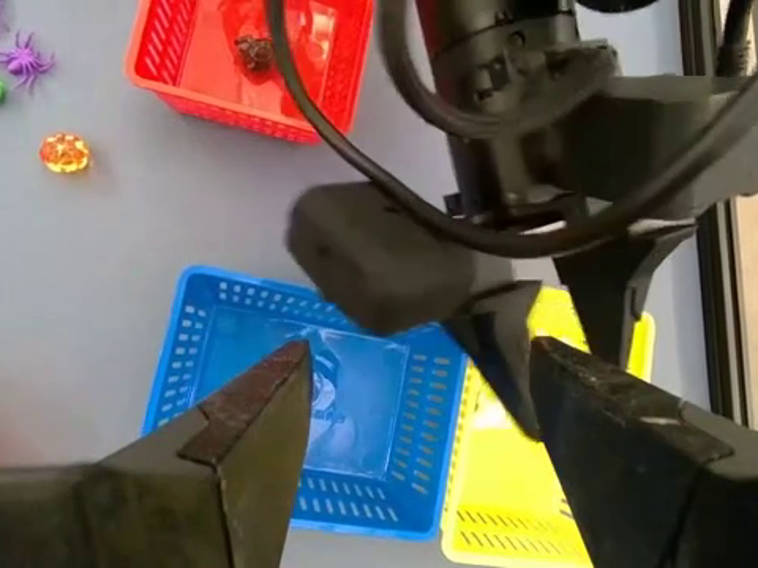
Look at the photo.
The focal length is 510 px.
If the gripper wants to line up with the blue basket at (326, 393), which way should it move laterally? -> Left.
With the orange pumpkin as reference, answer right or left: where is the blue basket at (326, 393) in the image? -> Right.
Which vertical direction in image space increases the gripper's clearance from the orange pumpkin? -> Down.
